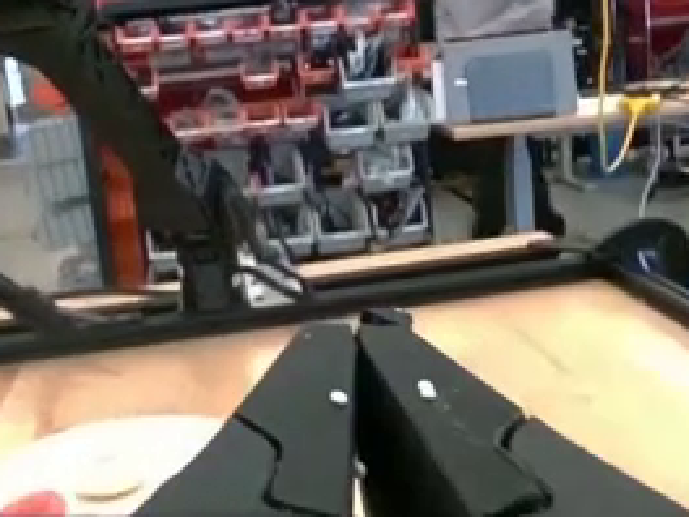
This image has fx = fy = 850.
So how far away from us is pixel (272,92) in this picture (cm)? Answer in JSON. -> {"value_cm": 227.0}
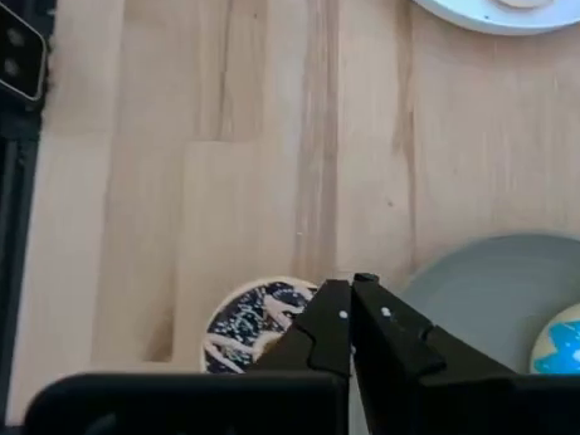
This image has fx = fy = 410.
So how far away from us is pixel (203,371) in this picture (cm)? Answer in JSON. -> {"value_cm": 21.3}
